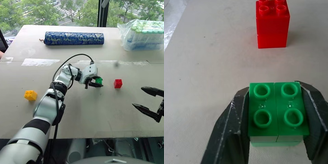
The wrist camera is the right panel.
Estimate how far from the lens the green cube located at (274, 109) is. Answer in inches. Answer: 3.1
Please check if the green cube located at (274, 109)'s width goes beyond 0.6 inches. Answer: Yep
